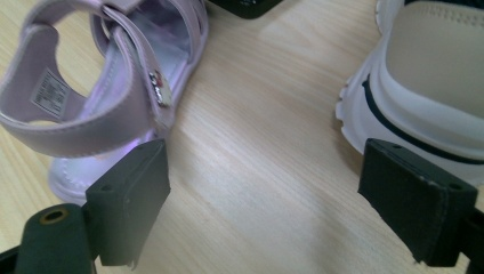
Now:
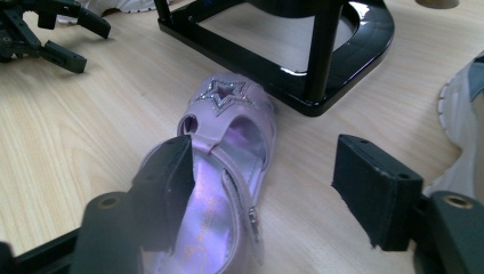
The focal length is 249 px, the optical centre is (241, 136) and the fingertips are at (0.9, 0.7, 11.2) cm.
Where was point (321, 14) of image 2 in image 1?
out of view
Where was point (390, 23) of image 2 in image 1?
out of view
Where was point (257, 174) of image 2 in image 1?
[182, 66]
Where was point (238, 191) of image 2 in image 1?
[136, 49]
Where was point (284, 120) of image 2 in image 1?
[220, 22]
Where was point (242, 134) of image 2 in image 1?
[170, 31]
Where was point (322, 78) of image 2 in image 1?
out of view
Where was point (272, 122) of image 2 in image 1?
[201, 17]
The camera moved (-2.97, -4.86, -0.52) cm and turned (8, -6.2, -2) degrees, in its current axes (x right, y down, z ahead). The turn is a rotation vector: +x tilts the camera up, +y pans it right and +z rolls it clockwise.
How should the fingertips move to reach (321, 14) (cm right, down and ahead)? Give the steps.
In image 1: out of view, so can't triangulate
Depth ≈ 15.3 cm
Right of the camera = (x − centre x) × depth ÷ focal length = (321 − 241) × 15.3 ÷ 249 = 4.9 cm
Down from the camera = (y − centre y) × depth ÷ focal length = (14 − 136) × 15.3 ÷ 249 = -7.5 cm
From the fingertips = (right, down, depth) − fingertips = (4.9, -7.5, 15.3) − (0.9, 0.7, 11.2) = (4.0, -8.2, 4.1) cm
Between the fingers? no
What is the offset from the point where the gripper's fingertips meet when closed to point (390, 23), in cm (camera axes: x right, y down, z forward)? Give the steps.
In image 1: out of view, so can't triangulate
Depth ≈ 27.4 cm
Right of the camera ≈ 16.6 cm
Down from the camera ≈ -12.6 cm
From the fingertips = (right, down, depth) − fingertips = (16.6, -12.6, 27.4) − (0.9, 0.7, 11.2) = (15.7, -13.3, 16.2) cm
Between the fingers? no
